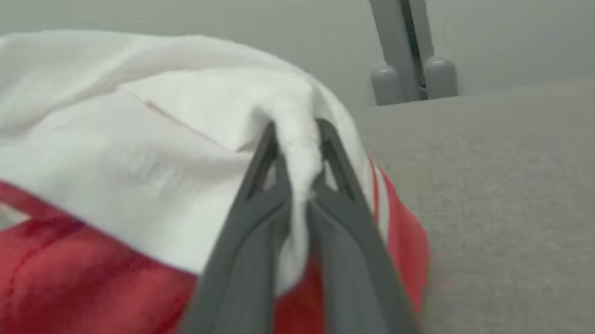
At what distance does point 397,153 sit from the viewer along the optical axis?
0.288 meters

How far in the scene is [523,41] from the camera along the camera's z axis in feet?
1.735

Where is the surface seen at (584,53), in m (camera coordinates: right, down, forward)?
(0.343, -0.134, 0.518)

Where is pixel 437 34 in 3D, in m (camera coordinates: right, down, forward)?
(0.177, -0.168, 0.555)

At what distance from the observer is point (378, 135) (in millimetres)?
313

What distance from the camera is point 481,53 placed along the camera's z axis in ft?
1.819

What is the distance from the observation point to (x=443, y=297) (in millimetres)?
200

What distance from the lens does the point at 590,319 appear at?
0.177 m

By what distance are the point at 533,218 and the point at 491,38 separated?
15.33 inches

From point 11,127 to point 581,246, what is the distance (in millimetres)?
228

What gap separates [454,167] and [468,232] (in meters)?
0.053

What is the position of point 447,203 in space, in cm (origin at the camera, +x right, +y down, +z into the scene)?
(7.9, 1.9, 24.1)

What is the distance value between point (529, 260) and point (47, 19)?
2.445ft

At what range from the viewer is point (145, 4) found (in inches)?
24.76

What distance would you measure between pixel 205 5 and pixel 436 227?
1.619ft

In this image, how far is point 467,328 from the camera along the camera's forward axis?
0.614 feet

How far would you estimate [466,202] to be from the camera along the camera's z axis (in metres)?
0.239

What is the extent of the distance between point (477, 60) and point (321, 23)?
0.207 metres
